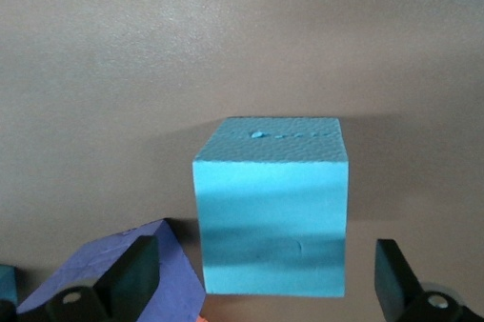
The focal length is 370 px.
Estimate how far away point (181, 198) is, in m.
0.212
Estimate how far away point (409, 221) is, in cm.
20.8
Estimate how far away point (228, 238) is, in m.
0.150
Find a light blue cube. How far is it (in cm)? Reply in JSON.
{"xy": [272, 206], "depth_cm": 14.5}
